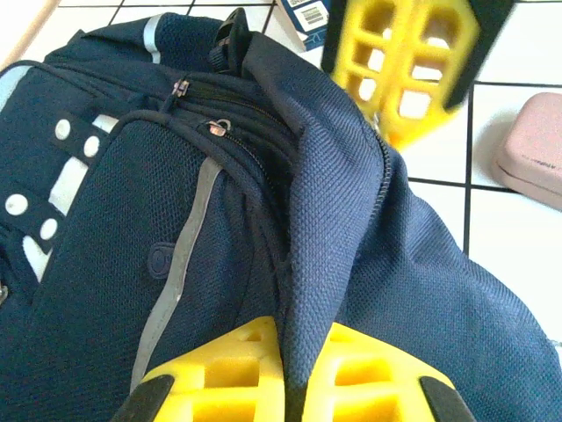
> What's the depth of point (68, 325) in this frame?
6.5 in
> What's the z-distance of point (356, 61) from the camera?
4.8 in
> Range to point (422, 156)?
10.6 in
